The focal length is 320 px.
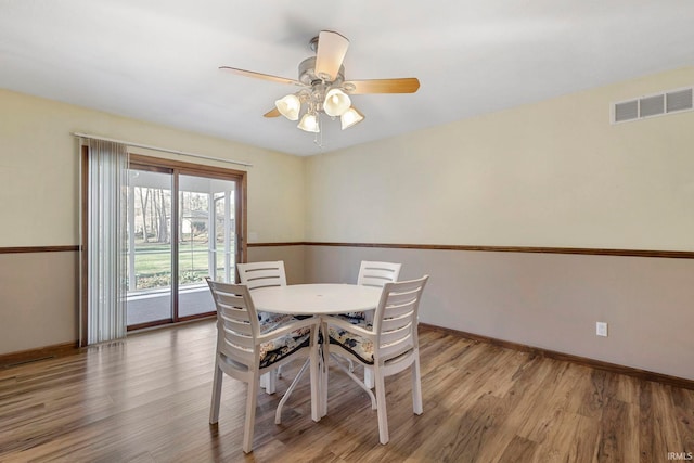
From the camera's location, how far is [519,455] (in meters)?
1.70

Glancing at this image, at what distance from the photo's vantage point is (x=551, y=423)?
1.98 m

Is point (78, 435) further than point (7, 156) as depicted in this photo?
No

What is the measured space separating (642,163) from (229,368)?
3.36m

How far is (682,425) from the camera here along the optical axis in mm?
1936

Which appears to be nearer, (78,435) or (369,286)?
(78,435)

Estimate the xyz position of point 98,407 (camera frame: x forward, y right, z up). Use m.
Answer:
(2.14, -1.66, -1.17)

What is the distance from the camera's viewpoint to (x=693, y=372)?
2.36m

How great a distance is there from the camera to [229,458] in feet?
5.50

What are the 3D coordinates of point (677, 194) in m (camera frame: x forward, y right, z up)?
(2.41, 2.47, 0.28)

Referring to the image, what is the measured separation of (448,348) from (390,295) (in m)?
1.85

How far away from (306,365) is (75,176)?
2.97 metres

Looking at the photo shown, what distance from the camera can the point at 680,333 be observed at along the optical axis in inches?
94.5

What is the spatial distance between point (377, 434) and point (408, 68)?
2477 mm

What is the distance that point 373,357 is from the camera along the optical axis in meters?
1.84

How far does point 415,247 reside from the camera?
3908mm

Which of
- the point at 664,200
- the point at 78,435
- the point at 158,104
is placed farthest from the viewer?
the point at 158,104

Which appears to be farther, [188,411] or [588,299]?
[588,299]

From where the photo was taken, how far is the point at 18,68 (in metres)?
2.44

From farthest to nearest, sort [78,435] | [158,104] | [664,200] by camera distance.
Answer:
[158,104] → [664,200] → [78,435]

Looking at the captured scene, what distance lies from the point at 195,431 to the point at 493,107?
3596mm

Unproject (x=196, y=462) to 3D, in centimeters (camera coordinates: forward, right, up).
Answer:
(164, -77, -118)

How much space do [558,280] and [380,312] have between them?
2084 millimetres
